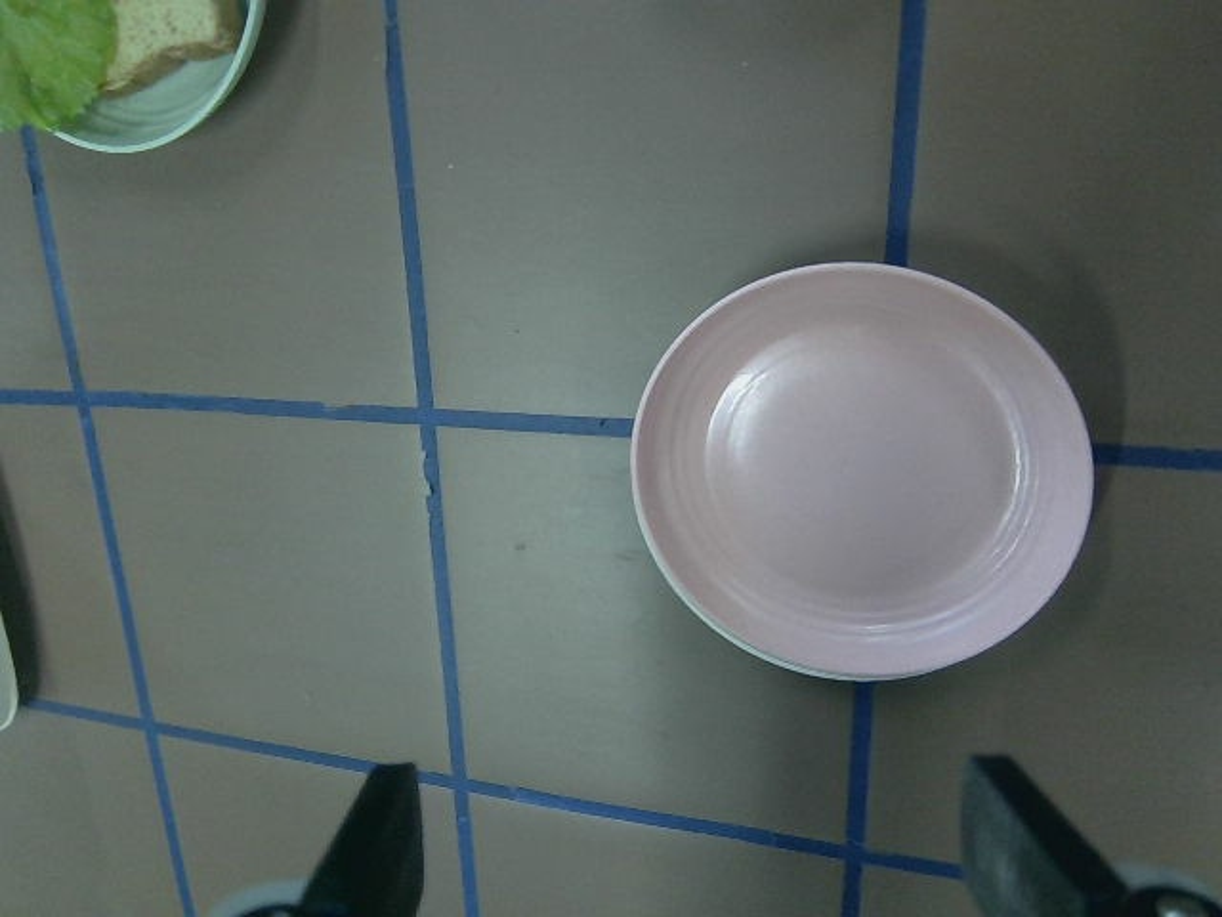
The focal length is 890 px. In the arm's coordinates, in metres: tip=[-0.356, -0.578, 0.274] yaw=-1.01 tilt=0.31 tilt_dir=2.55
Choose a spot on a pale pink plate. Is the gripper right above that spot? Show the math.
Pale pink plate: at (863, 472)
Going straight down, the gripper lands at: (812, 442)
Offset right in the picture ~ 0.024 m
Offset up in the picture ~ -0.014 m
Picture right, in the arm's axes = (cos(yaw), sin(yaw)) = (cos(-1.01), sin(-1.01)) = (0.532, -0.847)
Picture up, in the arm's axes = (-sin(yaw), cos(yaw)) = (0.847, 0.532)
Move = offset right * picture right + offset up * picture up = 0.024 * (0.532, -0.847) + (-0.014) * (0.847, 0.532) = (0.001, -0.028) m
New position = tip + move = (-0.356, -0.578) + (0.001, -0.028) = (-0.355, -0.606) m
Length of the move = sqrt(0.001**2 + (-0.028)**2) = 0.028 m
Lined up (within 0.02 m)? 0.028 >= 0.02, so no
